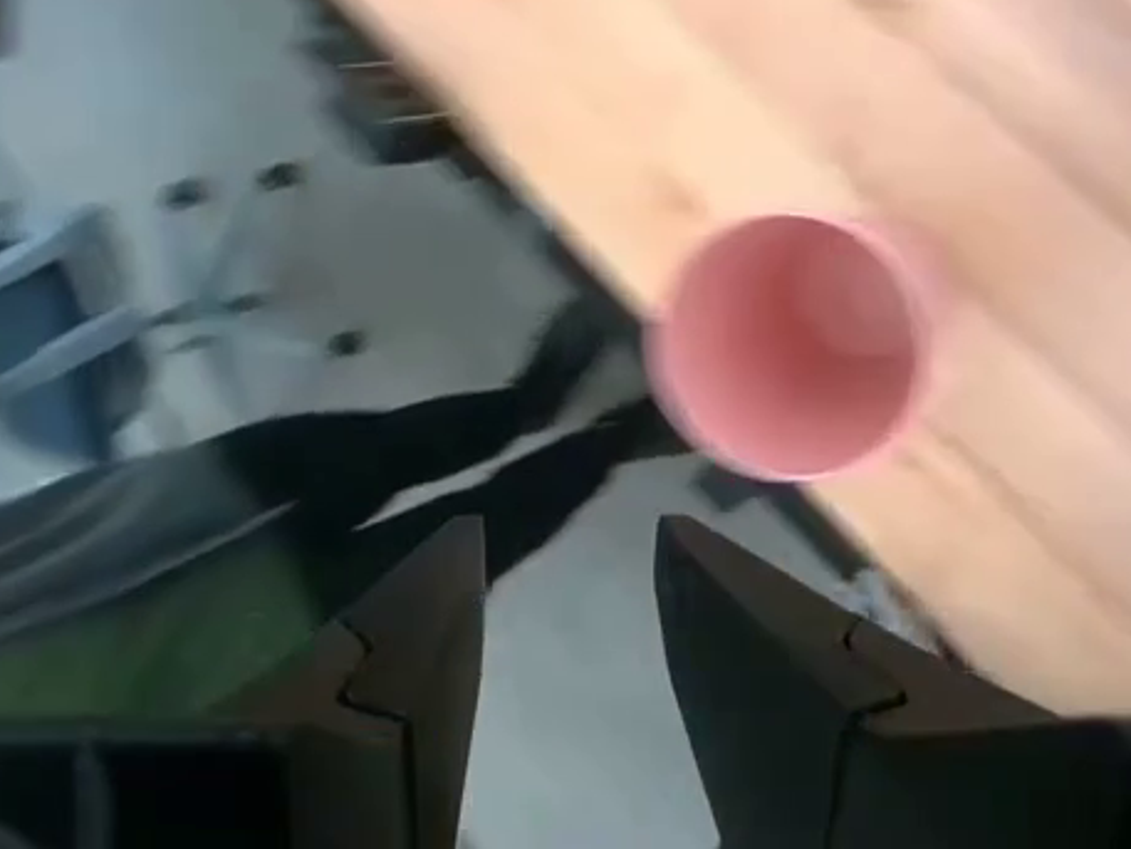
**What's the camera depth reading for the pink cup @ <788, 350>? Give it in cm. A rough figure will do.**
30

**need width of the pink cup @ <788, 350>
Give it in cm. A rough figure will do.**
7

